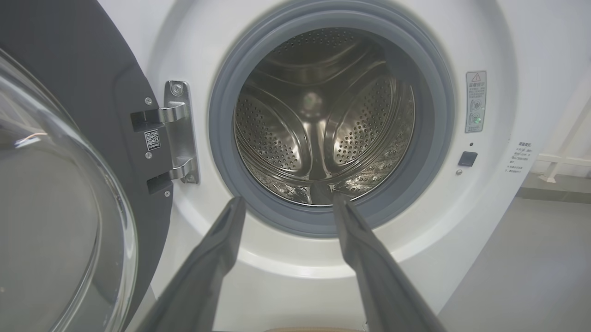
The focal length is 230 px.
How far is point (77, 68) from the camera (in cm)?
16.2
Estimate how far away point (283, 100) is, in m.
0.619
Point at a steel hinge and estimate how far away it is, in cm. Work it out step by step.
Location: (173, 114)
Edges: (165, 84), (176, 178)
Apparent size = sqrt((176 - 165)^2 + (178 - 84)^2) = 95 px
True size: about 11.5 cm
Distance = focal length * true size / apparent size = 230 * 11.5 / 95 = 27.8 cm
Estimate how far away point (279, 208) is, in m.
0.385
